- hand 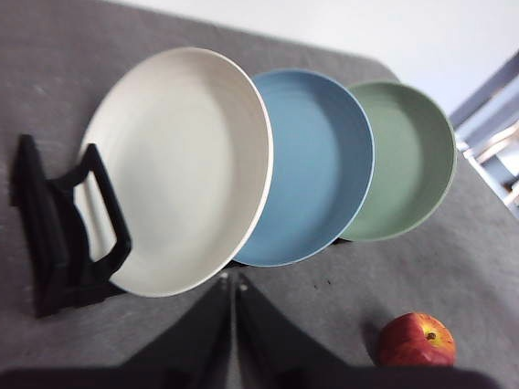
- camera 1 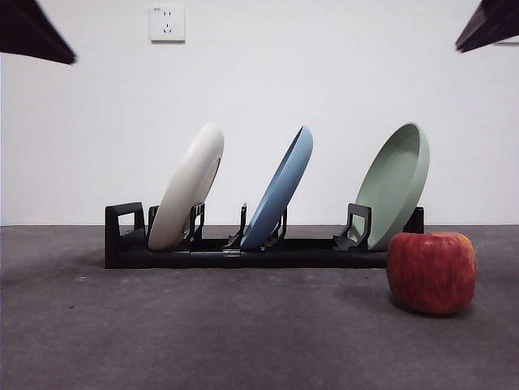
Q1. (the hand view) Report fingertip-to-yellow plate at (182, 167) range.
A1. 0.246 metres

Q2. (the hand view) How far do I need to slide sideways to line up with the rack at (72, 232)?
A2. Left by 0.138 metres

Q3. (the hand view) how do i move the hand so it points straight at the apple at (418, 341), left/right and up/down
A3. Right by 0.185 metres, down by 0.207 metres

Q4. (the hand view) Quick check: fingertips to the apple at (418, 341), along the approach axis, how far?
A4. 0.241 metres

